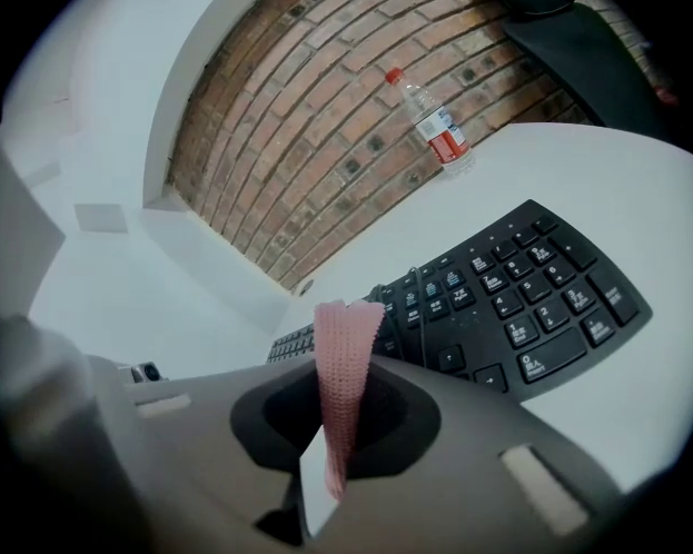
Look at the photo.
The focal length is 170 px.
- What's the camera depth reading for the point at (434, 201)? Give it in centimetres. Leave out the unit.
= 27.5
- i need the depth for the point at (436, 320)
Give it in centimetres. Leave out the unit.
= 11.1
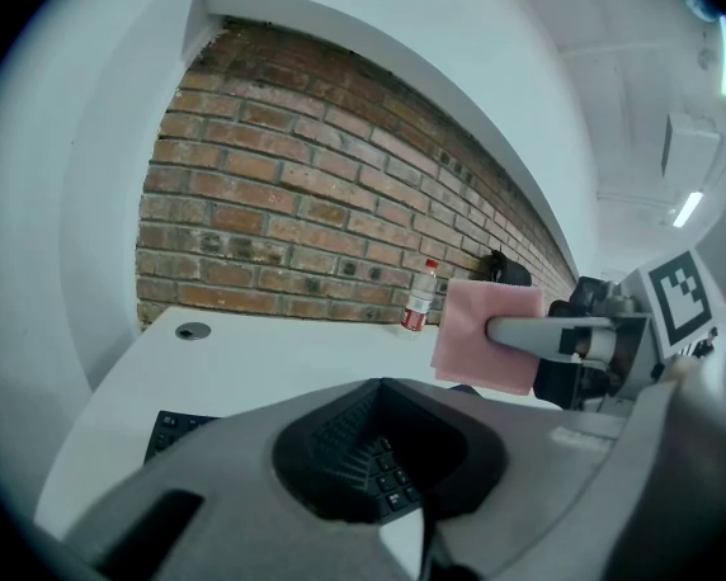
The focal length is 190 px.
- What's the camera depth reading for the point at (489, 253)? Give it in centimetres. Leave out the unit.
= 72.7
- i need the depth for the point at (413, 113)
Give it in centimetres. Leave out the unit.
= 42.1
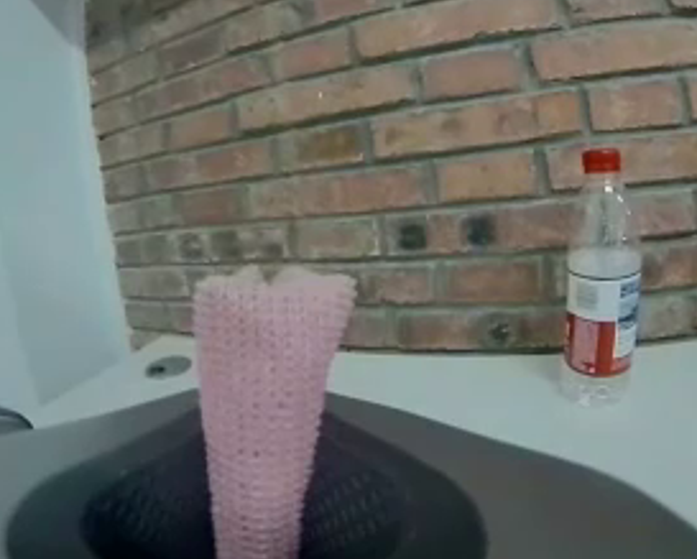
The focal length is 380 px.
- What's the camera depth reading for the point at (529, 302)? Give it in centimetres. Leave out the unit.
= 44.9
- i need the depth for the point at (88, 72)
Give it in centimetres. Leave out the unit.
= 52.2
